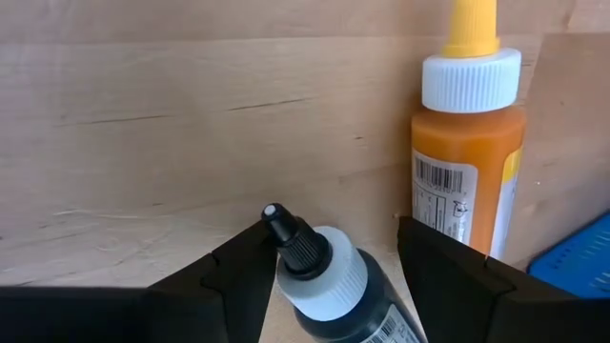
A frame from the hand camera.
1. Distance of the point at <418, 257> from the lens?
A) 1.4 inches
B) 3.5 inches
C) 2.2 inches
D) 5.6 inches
B
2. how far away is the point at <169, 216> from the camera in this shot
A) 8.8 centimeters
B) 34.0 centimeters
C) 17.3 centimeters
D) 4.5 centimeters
A
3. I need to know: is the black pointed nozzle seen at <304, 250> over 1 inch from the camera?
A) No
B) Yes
B
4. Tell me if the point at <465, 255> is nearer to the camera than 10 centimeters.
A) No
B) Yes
B
